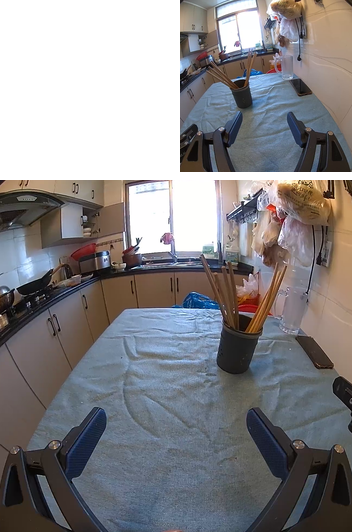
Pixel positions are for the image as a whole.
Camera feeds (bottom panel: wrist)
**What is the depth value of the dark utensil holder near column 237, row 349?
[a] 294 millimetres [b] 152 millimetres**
[a]

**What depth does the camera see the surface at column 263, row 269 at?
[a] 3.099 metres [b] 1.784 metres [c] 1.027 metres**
[c]

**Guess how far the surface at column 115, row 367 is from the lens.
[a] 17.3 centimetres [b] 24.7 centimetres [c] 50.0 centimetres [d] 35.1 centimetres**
[d]

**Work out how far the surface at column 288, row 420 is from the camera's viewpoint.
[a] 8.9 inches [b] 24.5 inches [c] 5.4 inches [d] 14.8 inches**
[a]

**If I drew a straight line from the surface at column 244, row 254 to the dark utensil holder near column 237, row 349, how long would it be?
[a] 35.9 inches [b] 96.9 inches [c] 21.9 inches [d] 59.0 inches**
[d]

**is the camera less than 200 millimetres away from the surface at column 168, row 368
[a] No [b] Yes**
[a]

